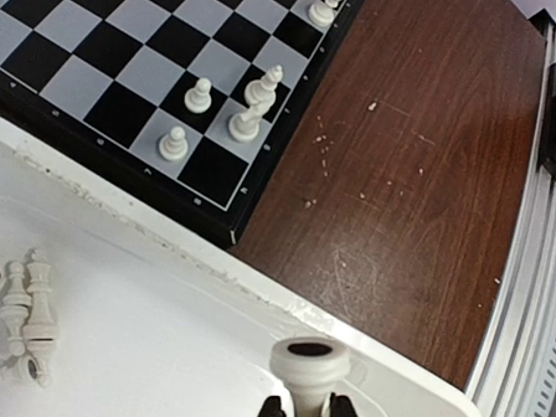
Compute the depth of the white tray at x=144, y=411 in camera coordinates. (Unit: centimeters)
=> Approx. 19.7cm.
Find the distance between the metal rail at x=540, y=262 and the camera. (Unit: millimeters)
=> Approx. 353mm.
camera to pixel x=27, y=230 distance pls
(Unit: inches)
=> Approx. 7.6in.
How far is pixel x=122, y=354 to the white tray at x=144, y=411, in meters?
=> Approx. 0.033m.
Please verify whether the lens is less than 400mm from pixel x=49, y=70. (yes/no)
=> Yes.
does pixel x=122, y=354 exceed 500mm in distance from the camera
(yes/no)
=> No.
